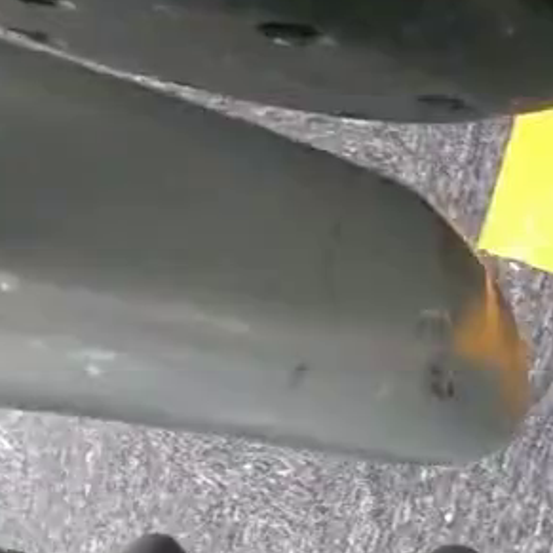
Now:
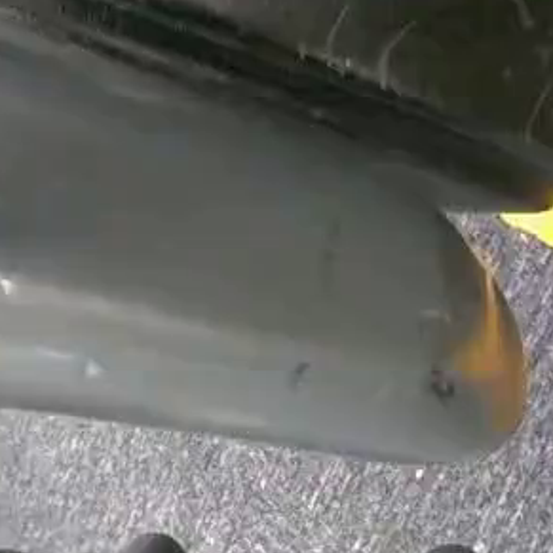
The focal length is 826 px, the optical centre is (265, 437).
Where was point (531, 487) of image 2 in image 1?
out of view
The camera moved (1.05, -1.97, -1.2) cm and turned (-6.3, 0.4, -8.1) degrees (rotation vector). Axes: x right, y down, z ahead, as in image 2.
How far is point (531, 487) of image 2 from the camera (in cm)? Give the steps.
In image 1: out of view, so can't triangulate
Estimated depth ~ 63.8 cm
